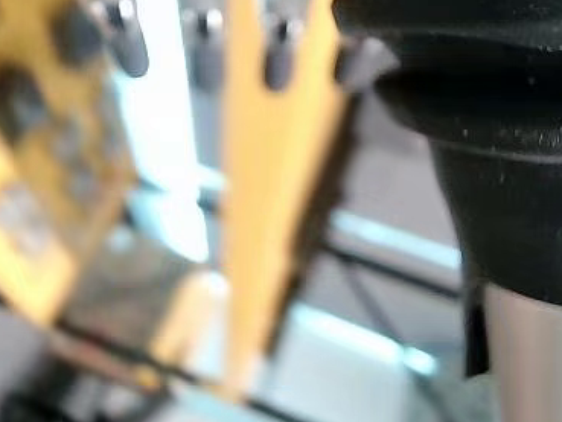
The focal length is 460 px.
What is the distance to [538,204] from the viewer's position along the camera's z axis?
0.245ft

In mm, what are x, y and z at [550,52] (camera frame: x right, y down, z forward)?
(32, -19, 59)

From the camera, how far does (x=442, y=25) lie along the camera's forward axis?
0.190 ft

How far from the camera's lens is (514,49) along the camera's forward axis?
6.1 centimetres

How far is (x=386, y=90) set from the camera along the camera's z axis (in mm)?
77

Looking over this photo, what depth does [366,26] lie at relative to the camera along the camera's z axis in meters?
0.069

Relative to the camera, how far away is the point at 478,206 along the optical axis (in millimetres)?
83

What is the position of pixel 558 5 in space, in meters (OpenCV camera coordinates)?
(0.028, -0.021, 0.050)

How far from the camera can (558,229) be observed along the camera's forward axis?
76 mm

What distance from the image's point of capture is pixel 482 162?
0.075 metres

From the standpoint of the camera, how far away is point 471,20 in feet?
0.182

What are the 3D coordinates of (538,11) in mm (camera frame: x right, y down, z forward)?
(27, -21, 51)
